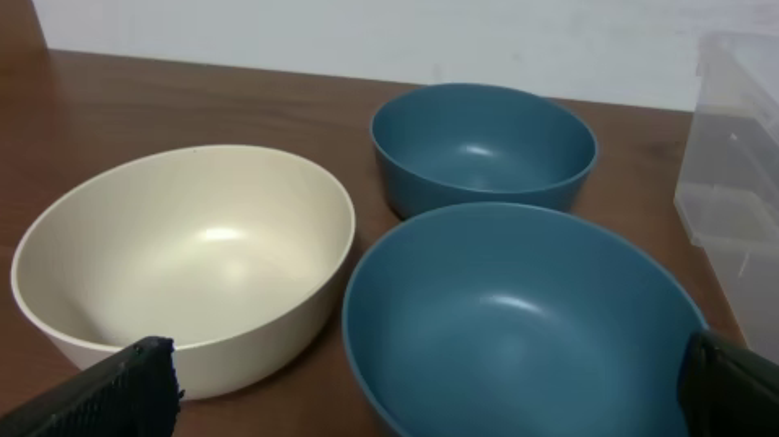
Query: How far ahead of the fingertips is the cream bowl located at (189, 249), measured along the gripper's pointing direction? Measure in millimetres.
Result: 223 millimetres
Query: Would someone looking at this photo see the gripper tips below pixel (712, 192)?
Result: yes
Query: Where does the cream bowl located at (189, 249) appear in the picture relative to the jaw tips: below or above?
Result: above
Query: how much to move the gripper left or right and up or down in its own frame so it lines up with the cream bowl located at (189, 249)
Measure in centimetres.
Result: left: 15.3 centimetres and down: 12.8 centimetres
